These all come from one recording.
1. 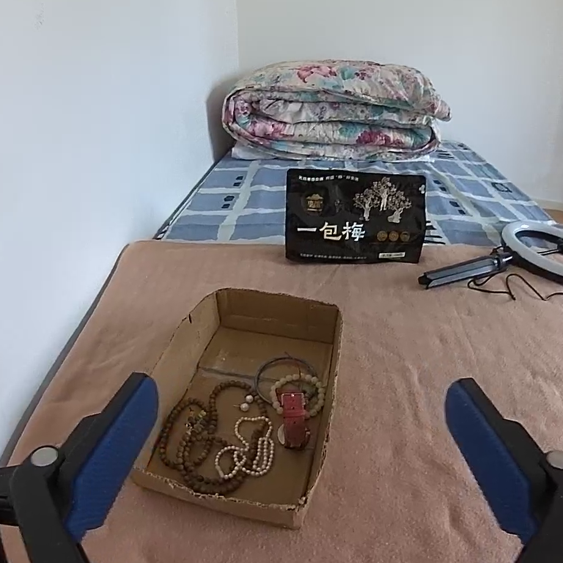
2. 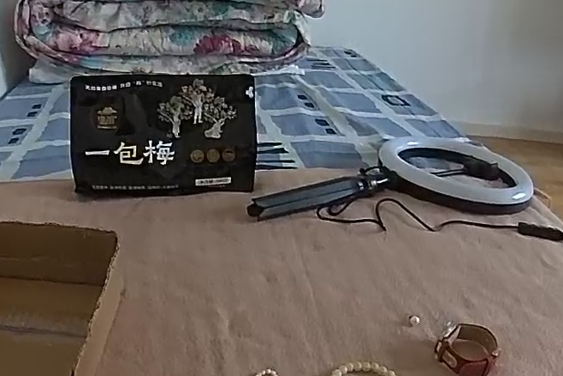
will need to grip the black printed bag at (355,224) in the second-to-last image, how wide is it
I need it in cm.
15.3 cm
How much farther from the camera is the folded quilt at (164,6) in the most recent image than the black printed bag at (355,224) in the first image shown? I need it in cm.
55.3 cm
